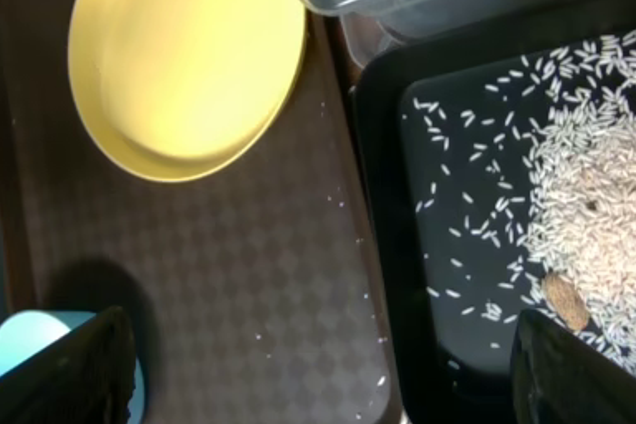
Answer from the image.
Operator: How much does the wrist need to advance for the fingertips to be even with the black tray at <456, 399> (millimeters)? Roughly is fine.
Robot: 126 millimeters.
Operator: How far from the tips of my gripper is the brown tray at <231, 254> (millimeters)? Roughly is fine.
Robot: 248 millimeters.
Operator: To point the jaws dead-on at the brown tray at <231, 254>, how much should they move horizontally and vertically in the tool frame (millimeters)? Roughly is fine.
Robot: Left 55 millimeters; down 123 millimeters.
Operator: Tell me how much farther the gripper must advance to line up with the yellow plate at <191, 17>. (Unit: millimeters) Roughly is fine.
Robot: 287 millimeters.
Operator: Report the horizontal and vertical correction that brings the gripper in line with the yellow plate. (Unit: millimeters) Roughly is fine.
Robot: Left 84 millimeters; up 9 millimeters.
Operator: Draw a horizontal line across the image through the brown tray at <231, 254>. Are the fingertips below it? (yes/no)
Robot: Yes.
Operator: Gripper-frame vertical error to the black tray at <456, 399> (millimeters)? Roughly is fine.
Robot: Down 155 millimeters.
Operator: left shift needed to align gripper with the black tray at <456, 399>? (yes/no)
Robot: No.
